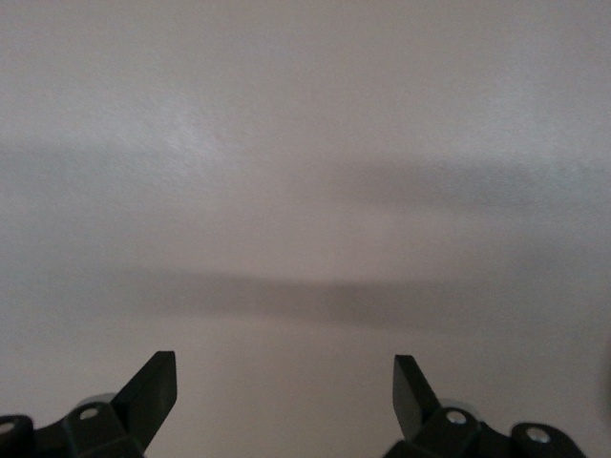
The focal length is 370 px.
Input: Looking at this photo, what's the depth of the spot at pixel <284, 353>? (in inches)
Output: 10.6 in
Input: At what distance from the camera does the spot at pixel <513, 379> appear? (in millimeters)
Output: 270 mm
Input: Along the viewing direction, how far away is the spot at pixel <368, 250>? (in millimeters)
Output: 254 mm
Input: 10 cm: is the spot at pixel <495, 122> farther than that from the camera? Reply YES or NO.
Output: YES
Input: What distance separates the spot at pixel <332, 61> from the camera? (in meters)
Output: 0.232 m
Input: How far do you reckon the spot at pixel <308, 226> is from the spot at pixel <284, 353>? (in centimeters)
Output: 9.5 cm
